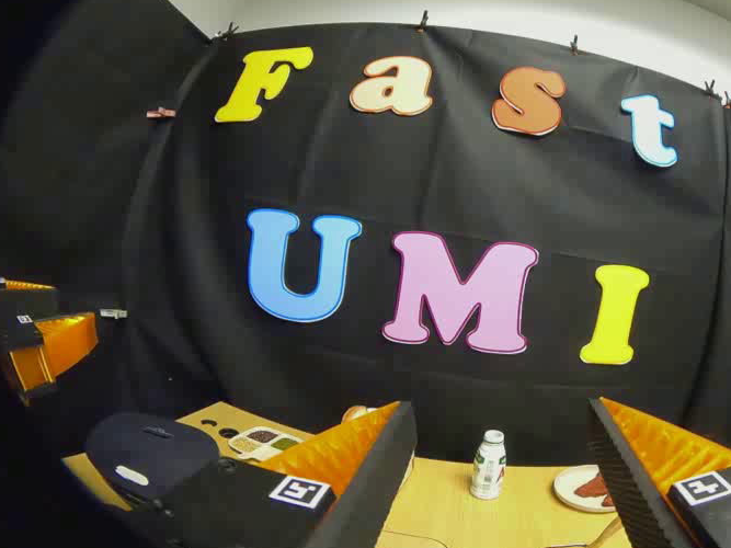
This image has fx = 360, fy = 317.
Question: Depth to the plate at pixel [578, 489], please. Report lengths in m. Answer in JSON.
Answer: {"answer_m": 0.522}

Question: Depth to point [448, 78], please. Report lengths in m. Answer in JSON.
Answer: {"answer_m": 0.861}

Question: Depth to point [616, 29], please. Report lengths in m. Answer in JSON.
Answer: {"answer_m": 0.777}

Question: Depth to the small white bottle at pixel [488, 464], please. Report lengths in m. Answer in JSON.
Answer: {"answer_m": 0.552}

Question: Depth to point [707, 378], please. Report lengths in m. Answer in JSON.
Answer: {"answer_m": 0.624}

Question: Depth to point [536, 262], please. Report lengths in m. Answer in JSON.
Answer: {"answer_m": 0.796}

